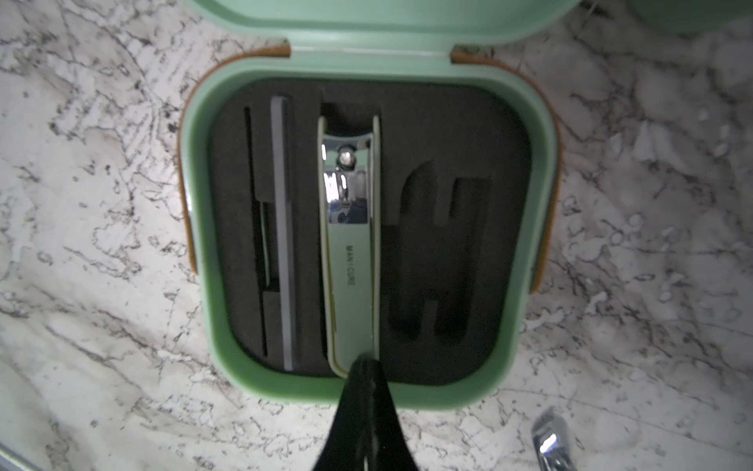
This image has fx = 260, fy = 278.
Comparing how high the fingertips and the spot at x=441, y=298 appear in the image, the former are lower.
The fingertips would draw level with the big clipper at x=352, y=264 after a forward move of 11 millimetres.
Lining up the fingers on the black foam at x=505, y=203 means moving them 43 millimetres right and 57 millimetres up.
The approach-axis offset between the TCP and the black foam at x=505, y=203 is 17 millimetres.
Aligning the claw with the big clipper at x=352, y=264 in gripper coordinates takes 6 millimetres left and 39 millimetres up.
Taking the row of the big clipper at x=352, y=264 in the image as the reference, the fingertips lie below it.
